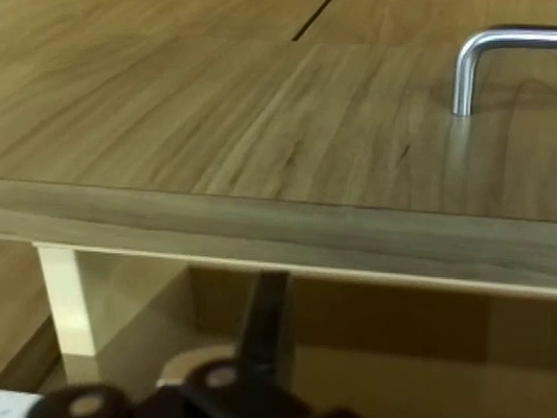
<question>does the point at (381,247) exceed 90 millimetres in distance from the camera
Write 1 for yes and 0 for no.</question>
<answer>1</answer>
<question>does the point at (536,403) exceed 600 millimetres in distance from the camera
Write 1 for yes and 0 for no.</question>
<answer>0</answer>
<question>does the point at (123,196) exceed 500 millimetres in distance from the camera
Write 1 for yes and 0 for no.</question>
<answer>0</answer>
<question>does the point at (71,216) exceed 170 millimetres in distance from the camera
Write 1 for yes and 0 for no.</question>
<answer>1</answer>
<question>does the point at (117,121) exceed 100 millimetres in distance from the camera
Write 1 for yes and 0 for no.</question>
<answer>1</answer>
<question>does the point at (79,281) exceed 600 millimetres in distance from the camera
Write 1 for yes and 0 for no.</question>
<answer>0</answer>
